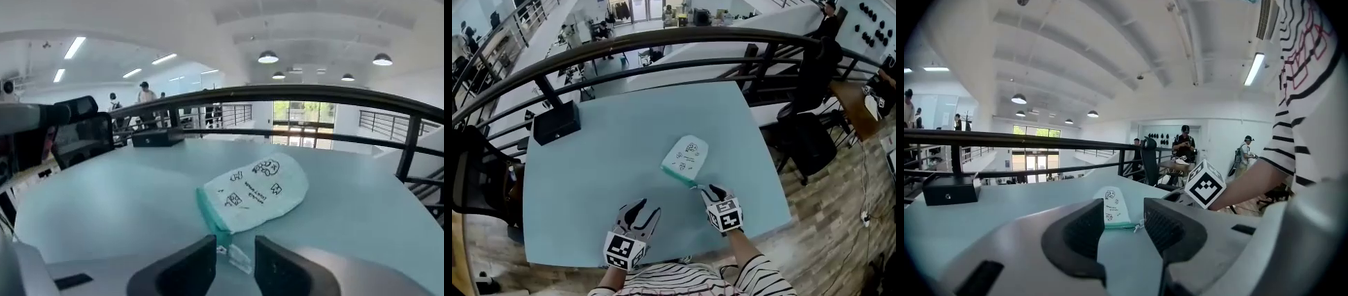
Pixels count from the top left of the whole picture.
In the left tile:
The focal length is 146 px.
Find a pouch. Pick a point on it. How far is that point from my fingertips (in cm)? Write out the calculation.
Where the fingertips would meet: pixel (225, 233), depth ≈ 10.7 cm
Pouch: pixel (252, 191), depth ≈ 24.6 cm
Forward = object depth − fingertip depth = 24.6 − 10.7 = 13.9 cm
Right of the fingertips ≈ 3.9 cm
Down from the fingertips ≈ -0.6 cm
Straight-line distance = √(forward² + right² + down²) = √(13.9² + 3.9² + (-0.6)²) = 14.4 cm
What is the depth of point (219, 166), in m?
0.45
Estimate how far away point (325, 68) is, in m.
5.00
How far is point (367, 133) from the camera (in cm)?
524.9
